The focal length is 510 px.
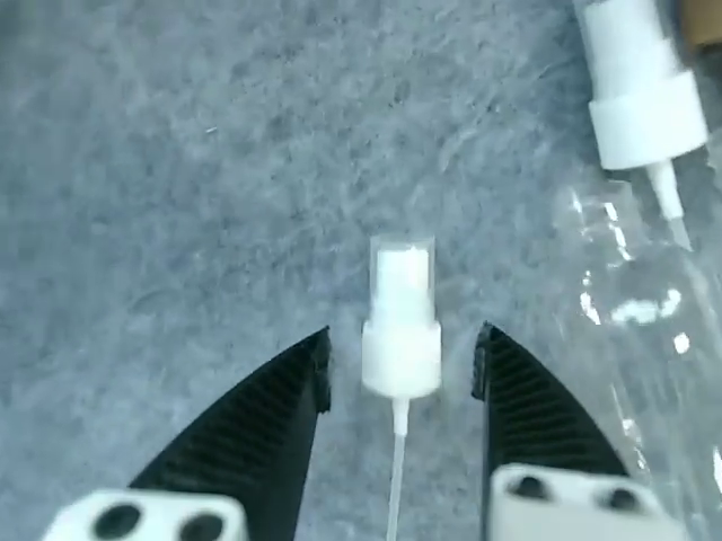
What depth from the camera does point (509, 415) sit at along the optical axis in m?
0.096

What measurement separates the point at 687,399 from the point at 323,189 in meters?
0.125

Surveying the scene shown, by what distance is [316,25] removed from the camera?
0.131 meters

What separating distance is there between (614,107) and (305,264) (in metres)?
0.089

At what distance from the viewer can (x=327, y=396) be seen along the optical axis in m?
0.127

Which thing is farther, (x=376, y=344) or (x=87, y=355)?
(x=87, y=355)

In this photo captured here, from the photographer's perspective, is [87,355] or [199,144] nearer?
[199,144]

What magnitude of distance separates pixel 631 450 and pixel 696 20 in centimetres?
12.3

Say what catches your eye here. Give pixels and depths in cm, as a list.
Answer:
- worktop (169, 169): 14.6 cm

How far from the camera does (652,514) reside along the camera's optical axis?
0.235ft

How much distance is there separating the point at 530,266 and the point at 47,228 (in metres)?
0.144

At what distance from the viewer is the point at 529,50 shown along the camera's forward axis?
128 mm

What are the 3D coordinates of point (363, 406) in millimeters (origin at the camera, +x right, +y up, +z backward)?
(1, -44, -165)

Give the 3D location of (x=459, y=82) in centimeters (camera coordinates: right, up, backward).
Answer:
(2.6, 4.8, -13.2)

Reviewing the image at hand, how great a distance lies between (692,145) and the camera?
0.112m

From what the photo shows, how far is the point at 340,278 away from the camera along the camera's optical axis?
5.96 inches

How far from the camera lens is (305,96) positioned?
0.136 metres
